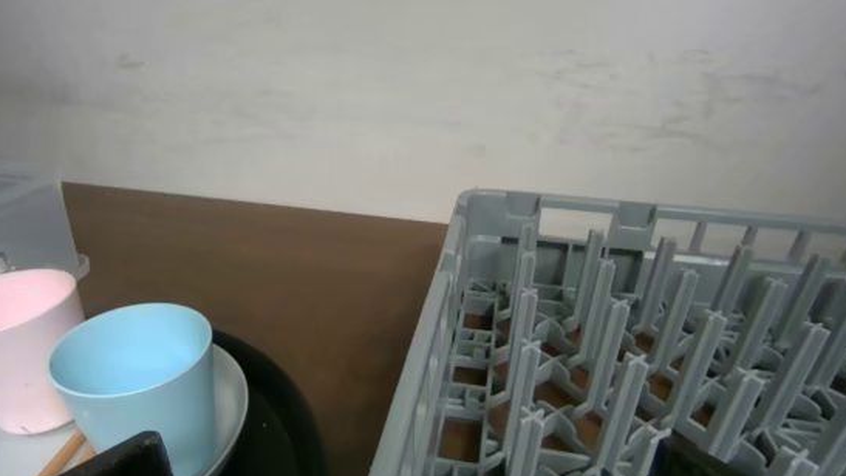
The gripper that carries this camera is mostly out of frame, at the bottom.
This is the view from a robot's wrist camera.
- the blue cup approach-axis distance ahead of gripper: 17.0 centimeters
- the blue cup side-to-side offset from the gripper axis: left: 16.1 centimeters
